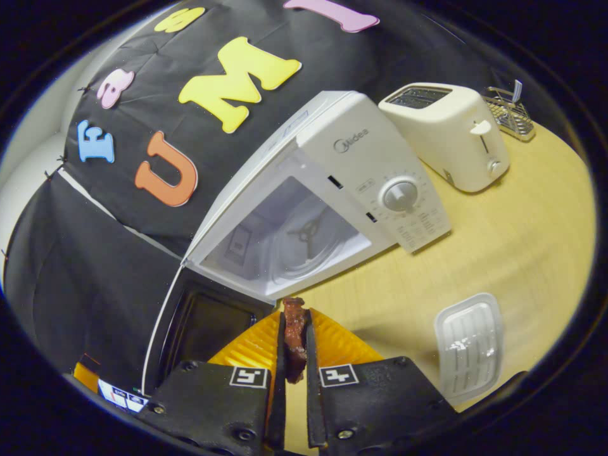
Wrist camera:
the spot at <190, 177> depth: 0.632 m
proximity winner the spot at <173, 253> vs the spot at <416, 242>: The spot at <416, 242>
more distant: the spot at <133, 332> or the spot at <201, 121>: The spot at <133, 332>
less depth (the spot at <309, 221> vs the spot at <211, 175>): The spot at <309, 221>
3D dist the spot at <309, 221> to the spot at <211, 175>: 0.421 m
